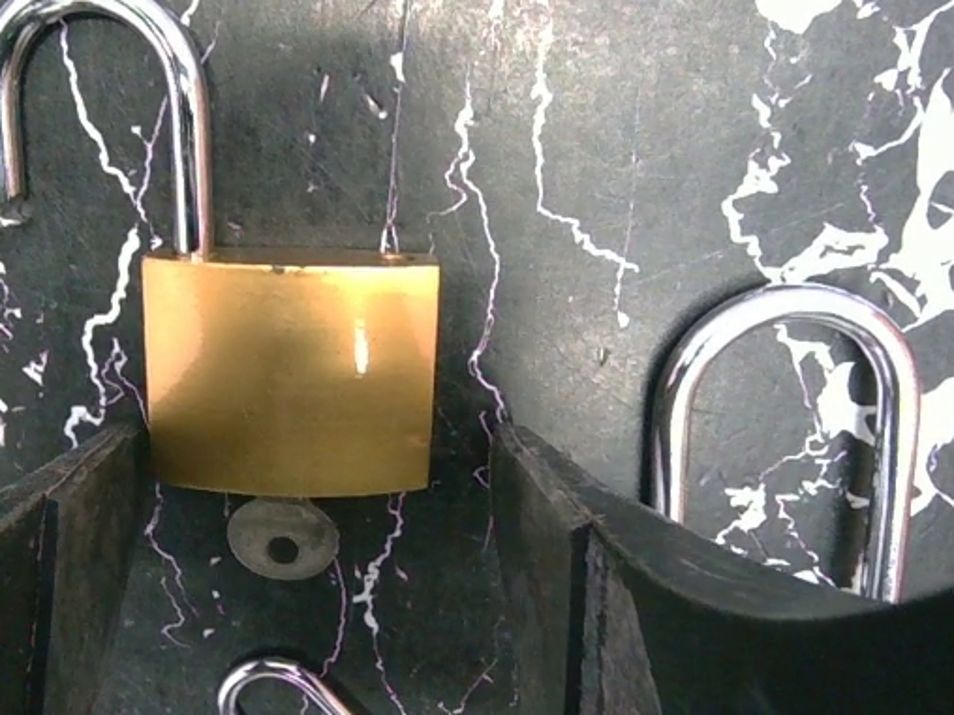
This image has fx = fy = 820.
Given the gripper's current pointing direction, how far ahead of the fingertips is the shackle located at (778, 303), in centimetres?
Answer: About 1.2 centimeters
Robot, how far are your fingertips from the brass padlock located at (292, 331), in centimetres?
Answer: About 2.8 centimeters
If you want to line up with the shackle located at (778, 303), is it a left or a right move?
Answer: Right
